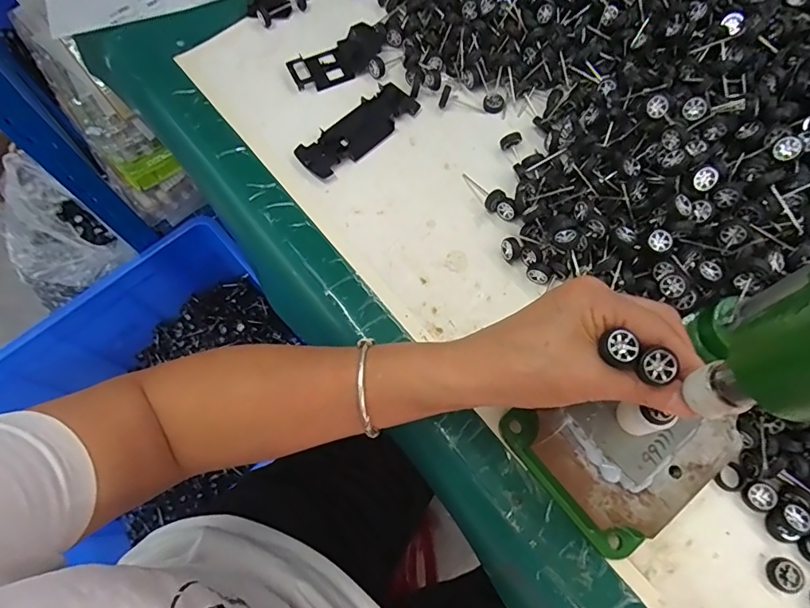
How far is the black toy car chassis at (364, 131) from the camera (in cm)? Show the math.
Endpoints: (306, 169), (407, 94)
Actual size ≈ 11.9 cm
Size in the image = √((407 − 306)² + (169 − 94)²) = 126 px
Focal length ≈ 480 px
Depth = focal length × actual size ÷ size in the image = 480 × 11.9 ÷ 126 = 45.3 cm
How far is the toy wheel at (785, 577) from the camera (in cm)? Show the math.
Endpoints: (765, 575), (804, 575)
Actual size ≈ 2.5 cm
Size in the image = 804 − 765 = 39 px
Depth = focal length × actual size ÷ size in the image = 480 × 2.5 ÷ 39 = 30.8 cm
